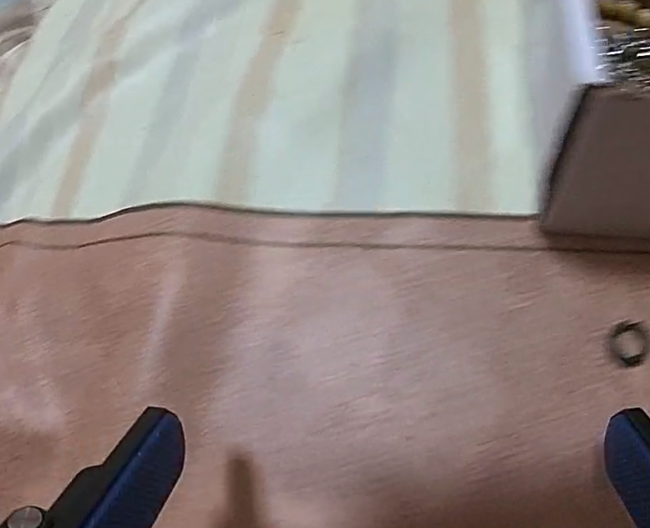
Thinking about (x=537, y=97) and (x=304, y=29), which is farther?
(x=304, y=29)

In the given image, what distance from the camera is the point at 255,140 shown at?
0.18 metres

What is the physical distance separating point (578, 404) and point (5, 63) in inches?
12.69

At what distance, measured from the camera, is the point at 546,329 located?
0.14 meters

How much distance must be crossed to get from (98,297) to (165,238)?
32mm

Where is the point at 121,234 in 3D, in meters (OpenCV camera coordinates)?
(-0.073, -0.010, 0.173)

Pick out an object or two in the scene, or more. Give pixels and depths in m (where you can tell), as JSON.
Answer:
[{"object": "small dark ring", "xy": [627, 344]}, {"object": "pale striped cloth", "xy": [262, 46], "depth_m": 0.194}, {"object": "beaded bracelet", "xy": [634, 17]}]

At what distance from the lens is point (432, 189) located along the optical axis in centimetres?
15.7

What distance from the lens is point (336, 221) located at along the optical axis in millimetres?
159

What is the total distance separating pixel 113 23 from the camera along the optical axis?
8.78 inches

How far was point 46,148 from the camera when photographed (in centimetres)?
19.9

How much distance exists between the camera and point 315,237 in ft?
0.52

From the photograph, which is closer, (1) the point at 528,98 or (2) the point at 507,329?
(2) the point at 507,329

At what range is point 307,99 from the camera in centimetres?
17.9

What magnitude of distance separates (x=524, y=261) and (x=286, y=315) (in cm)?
7.2

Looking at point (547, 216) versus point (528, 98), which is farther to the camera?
point (528, 98)

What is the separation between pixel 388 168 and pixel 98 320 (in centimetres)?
11.0

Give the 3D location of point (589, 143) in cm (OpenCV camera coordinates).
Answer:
(5.8, -2.7, 10.0)
